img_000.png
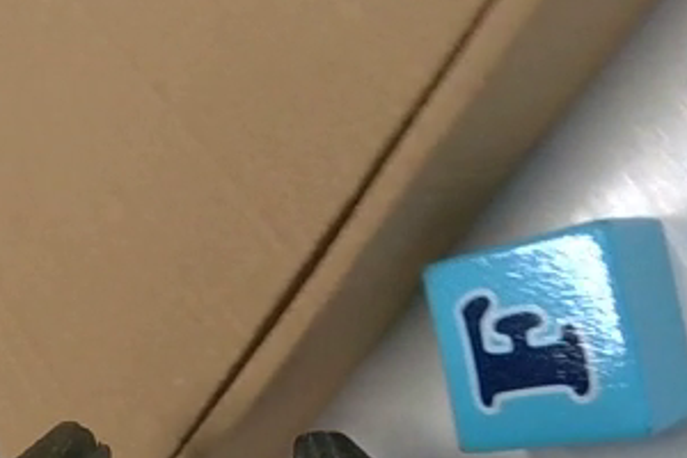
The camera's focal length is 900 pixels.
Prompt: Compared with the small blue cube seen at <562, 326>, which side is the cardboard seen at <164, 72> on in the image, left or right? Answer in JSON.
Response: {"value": "left"}

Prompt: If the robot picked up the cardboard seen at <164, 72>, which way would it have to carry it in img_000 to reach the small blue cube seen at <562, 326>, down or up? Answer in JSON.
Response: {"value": "down"}

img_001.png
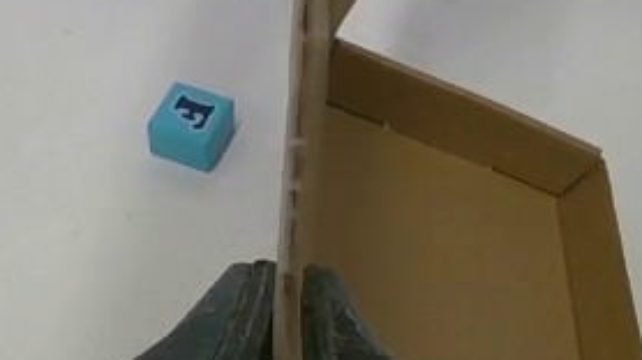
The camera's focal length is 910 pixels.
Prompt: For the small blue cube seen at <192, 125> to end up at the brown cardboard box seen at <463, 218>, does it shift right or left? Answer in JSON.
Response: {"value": "right"}

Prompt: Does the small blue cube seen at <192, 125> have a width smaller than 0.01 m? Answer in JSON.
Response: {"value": false}

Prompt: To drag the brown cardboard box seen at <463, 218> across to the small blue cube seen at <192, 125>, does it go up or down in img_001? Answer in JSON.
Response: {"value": "up"}

